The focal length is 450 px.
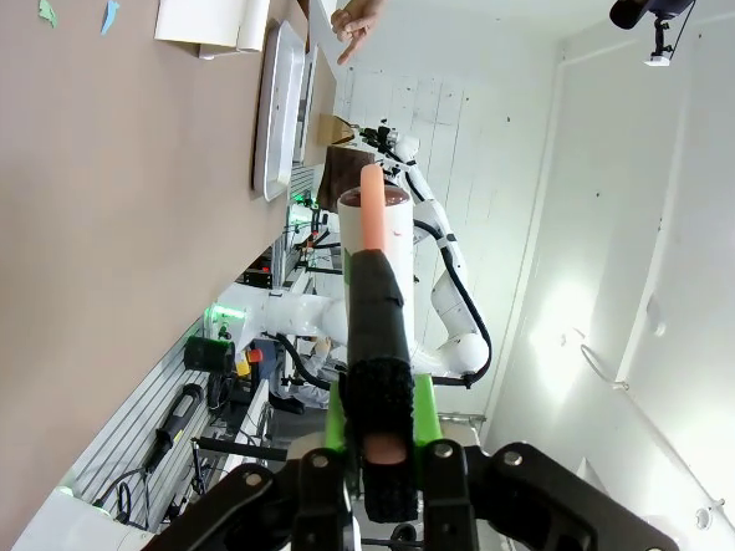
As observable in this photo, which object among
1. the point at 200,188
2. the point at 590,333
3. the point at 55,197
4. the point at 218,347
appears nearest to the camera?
the point at 55,197

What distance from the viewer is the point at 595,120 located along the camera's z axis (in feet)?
10.184

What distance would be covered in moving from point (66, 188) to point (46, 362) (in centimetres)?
12.8

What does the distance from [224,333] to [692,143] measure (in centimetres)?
242.8

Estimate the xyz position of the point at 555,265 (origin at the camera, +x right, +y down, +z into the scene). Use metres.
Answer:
(1.653, -0.096, 3.720)

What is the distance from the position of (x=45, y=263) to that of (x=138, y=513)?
0.641 metres

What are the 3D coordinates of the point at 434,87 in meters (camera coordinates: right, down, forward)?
(0.642, -1.827, 4.071)

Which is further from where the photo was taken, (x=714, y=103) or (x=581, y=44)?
(x=581, y=44)

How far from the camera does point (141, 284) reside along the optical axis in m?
0.425

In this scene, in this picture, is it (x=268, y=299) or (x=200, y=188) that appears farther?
(x=268, y=299)

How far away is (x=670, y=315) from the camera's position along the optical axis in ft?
6.757

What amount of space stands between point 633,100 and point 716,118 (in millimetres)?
909

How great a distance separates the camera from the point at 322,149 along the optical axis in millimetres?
2838

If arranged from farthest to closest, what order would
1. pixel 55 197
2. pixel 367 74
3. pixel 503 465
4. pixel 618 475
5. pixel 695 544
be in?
pixel 367 74
pixel 618 475
pixel 695 544
pixel 55 197
pixel 503 465

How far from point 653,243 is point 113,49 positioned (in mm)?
2739

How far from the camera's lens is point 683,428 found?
179.3 cm

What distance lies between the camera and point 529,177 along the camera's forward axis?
4.190 m

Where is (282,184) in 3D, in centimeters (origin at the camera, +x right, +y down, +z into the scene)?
(-21.0, -22.6, 108.5)

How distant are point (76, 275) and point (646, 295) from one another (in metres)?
2.719

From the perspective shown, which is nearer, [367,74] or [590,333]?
[590,333]

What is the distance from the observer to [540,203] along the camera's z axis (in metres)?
4.203

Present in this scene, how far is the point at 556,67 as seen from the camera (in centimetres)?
389.9

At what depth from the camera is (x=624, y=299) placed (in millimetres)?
2542
